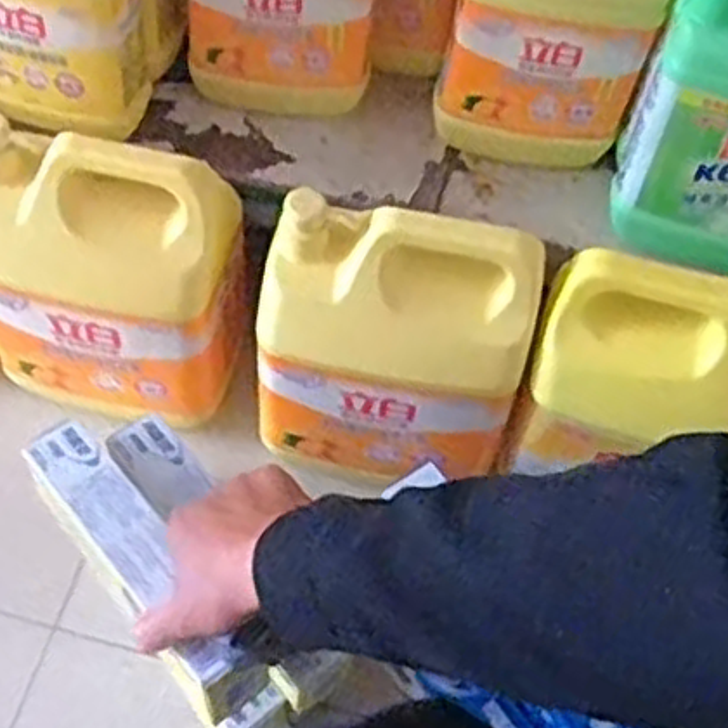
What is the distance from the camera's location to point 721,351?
696mm

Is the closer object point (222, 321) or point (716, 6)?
point (716, 6)

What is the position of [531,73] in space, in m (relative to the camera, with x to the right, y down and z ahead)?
(0.123, -0.215, 0.797)

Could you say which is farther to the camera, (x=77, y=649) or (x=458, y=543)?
(x=77, y=649)

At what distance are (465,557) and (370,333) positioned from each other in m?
0.303

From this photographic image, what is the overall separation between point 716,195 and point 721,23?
133mm

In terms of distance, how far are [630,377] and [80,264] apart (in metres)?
0.386

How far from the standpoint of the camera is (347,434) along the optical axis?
2.707 feet

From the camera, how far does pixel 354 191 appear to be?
86.0 centimetres

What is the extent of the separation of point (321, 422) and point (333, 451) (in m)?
0.041

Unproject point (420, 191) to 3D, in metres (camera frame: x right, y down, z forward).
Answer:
(0.044, -0.137, 0.853)

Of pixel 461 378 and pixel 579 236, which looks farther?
pixel 579 236

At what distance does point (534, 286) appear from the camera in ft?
2.354

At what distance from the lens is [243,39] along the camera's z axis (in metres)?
0.823

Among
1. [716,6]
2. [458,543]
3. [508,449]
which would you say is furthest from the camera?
[508,449]

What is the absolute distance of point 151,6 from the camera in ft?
2.604

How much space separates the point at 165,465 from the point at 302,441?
0.456 feet

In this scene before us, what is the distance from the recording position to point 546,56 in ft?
2.568

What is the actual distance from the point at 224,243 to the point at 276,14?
181 mm

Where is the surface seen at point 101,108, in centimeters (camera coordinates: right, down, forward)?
(-20.0, -19.4, 80.7)

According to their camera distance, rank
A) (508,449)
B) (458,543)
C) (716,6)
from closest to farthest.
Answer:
(458,543)
(716,6)
(508,449)

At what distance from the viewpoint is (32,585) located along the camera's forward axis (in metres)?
0.836

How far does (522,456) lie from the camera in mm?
806
